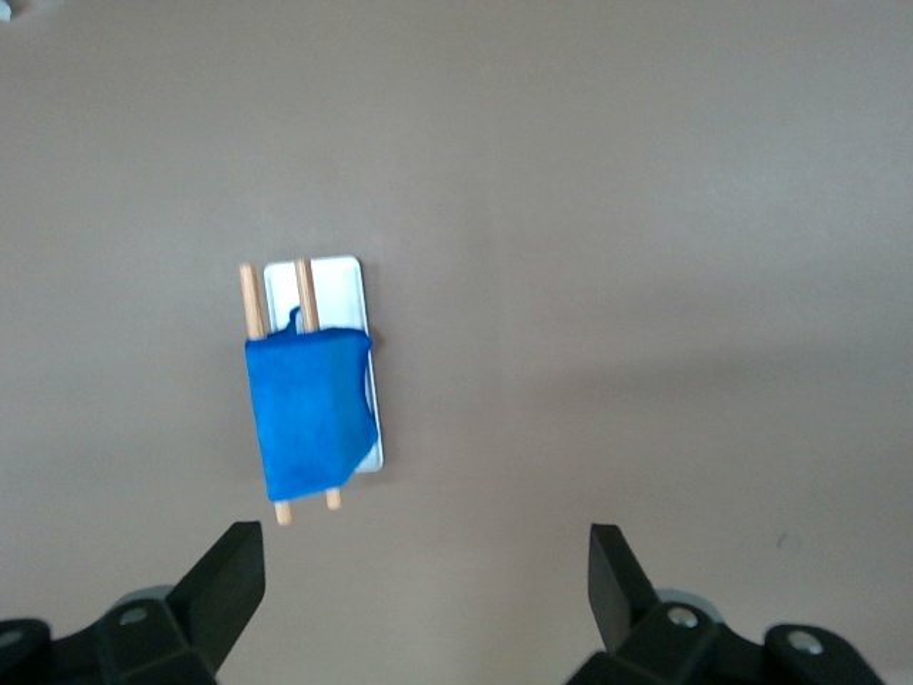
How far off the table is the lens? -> approx. 60.3 cm
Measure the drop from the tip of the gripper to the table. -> approx. 45.0 cm
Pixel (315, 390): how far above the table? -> approx. 10.9 cm
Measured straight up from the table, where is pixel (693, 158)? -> approx. 0.0 cm
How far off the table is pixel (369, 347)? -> approx. 2.0 cm
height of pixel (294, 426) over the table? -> approx. 11.9 cm
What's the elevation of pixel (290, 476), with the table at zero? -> approx. 12.4 cm
